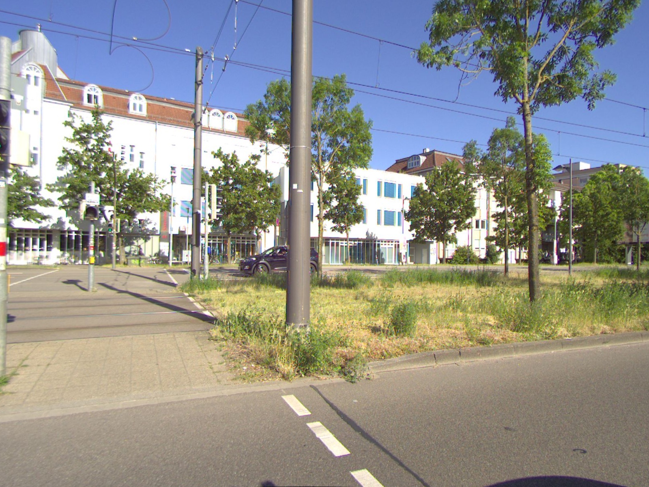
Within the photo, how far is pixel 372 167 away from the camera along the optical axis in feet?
157

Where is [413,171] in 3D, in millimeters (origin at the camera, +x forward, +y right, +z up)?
(59180, 13023, 10089)

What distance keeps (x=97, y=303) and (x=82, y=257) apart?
104 feet

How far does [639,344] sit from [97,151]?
116 ft

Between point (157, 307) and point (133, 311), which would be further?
point (157, 307)

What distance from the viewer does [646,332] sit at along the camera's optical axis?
7.25 m

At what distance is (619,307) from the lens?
733 cm

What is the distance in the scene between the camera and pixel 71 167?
3550cm

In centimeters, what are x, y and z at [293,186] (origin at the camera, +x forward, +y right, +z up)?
(535, -42, 73)

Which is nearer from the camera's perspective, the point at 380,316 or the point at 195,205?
the point at 380,316

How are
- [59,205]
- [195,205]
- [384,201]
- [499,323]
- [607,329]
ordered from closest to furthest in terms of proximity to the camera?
[499,323], [607,329], [195,205], [59,205], [384,201]

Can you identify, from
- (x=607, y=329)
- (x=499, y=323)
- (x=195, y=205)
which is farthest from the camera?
(x=195, y=205)

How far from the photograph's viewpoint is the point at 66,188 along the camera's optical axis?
102ft

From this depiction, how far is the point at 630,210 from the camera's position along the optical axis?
24.8 metres

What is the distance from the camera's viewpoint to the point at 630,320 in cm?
757

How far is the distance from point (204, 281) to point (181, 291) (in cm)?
80

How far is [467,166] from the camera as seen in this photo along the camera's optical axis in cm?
2010

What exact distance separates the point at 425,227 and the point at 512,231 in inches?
406

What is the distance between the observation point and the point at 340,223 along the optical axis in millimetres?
36475

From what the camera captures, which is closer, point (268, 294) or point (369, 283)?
point (268, 294)

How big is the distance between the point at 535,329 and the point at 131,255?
1261 inches

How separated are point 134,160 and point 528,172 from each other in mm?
38488

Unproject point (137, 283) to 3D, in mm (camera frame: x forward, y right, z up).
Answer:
(15014, -7174, -1479)
